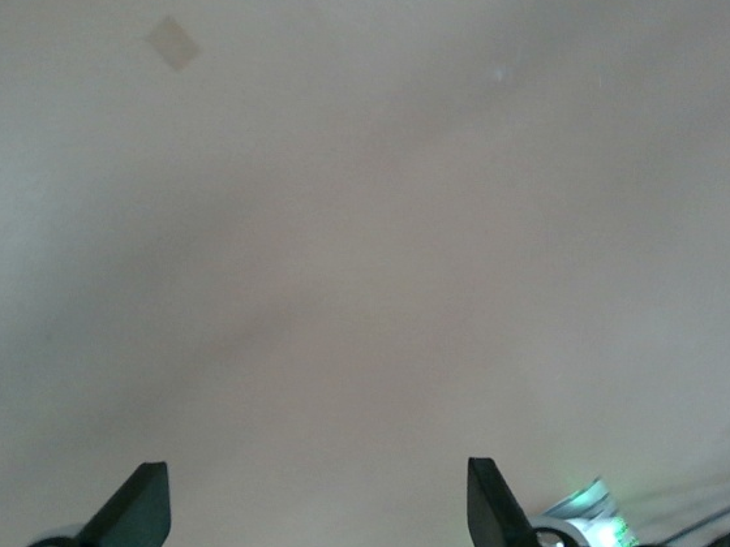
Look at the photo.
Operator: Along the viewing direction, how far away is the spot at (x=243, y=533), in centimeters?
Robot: 52.9
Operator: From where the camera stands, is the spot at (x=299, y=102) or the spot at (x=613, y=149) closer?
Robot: spot at (x=299, y=102)
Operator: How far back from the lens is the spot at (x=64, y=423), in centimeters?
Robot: 43.6
